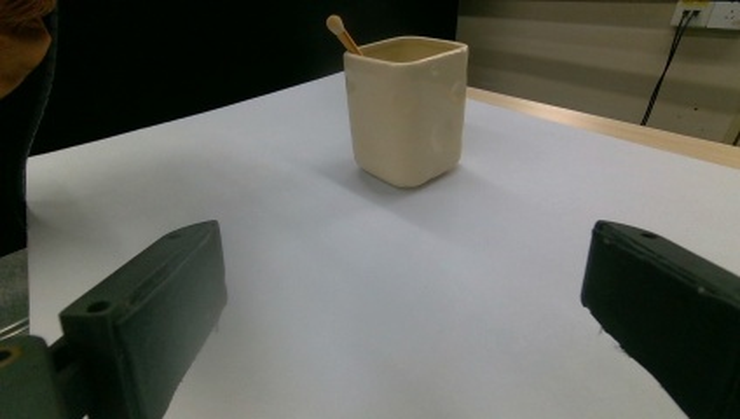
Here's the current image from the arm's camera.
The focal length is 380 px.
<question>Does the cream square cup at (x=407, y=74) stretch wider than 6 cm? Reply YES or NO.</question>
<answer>YES.</answer>
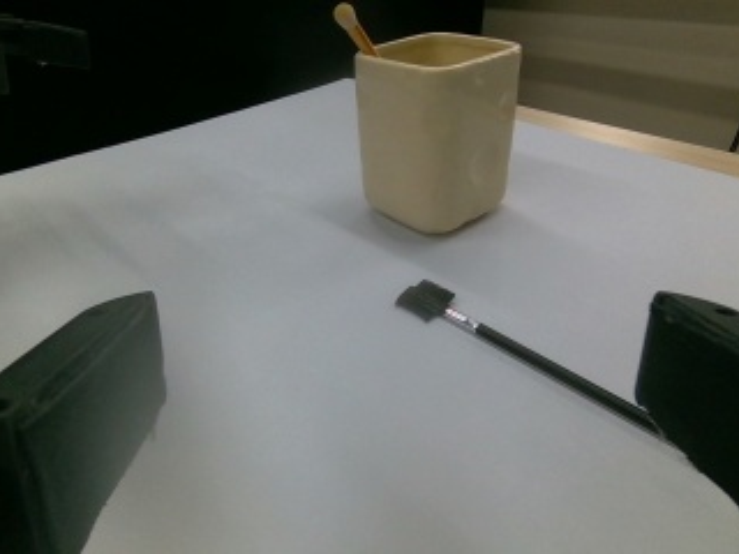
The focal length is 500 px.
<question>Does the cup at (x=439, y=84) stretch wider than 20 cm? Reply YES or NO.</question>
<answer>NO.</answer>
